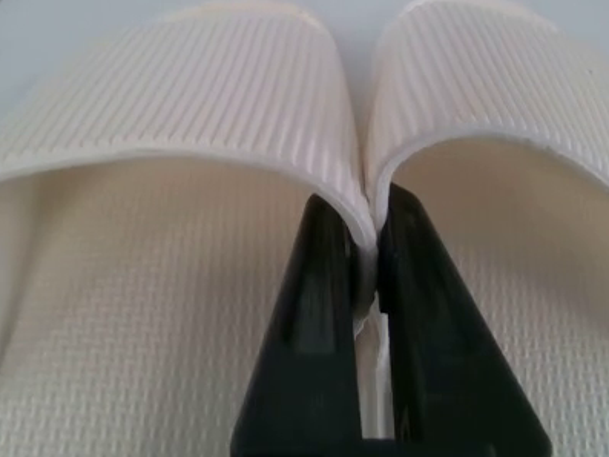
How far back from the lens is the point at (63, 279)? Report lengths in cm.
16.1

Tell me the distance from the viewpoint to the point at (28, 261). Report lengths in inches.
6.4

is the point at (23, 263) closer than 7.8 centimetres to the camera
no

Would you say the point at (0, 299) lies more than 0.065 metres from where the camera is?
yes

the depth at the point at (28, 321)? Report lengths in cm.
16.0

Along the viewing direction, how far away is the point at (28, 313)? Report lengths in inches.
6.3

